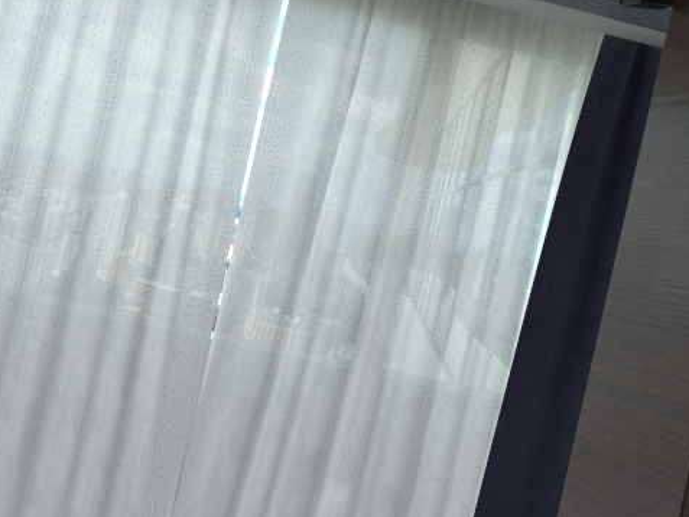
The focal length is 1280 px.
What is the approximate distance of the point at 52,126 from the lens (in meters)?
3.66

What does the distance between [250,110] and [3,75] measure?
2.41ft

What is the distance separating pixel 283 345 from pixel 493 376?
66cm

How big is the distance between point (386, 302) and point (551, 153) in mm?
672

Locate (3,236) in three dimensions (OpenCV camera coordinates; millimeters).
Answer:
(-992, -64, 3644)

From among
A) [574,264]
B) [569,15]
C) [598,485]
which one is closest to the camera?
[598,485]

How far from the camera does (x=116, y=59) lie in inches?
143

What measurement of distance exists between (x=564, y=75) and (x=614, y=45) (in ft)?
0.62

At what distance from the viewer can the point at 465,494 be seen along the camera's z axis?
3997 millimetres

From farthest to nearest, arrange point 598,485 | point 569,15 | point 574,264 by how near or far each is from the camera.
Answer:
1. point 574,264
2. point 569,15
3. point 598,485

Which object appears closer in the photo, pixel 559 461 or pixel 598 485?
pixel 598 485

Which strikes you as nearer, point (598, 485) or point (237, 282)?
point (598, 485)

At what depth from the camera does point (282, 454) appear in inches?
151

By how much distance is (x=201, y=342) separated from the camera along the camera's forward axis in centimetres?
378

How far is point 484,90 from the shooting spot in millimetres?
3873

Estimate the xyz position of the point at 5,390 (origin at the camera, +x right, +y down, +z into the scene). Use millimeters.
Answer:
(-995, 389, 3686)

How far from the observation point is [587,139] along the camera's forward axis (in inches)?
156

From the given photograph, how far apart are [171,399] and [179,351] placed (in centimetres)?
14

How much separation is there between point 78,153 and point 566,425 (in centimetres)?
168

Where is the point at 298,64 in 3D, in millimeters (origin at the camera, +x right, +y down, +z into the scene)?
(-138, -580, 3787)

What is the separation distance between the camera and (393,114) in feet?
12.7

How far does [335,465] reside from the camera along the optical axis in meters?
3.91
